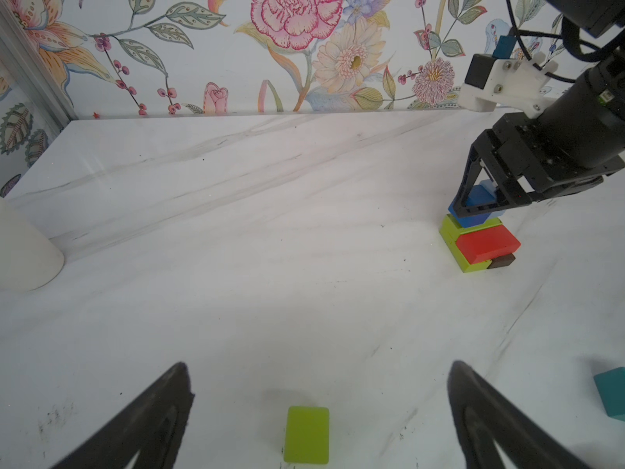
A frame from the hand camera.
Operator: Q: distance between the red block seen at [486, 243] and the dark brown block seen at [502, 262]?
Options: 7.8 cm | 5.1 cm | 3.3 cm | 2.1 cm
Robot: 3.3 cm
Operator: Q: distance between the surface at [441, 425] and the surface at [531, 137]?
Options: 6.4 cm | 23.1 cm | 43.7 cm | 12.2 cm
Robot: 23.1 cm
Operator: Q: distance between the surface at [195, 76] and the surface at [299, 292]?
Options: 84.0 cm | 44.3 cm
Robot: 44.3 cm
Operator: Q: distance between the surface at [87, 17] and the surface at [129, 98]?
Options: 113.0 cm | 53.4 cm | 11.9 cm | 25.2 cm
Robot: 11.9 cm
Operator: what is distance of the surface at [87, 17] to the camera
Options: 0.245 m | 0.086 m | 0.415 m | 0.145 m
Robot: 0.415 m
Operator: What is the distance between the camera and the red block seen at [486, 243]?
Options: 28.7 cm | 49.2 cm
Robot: 28.7 cm
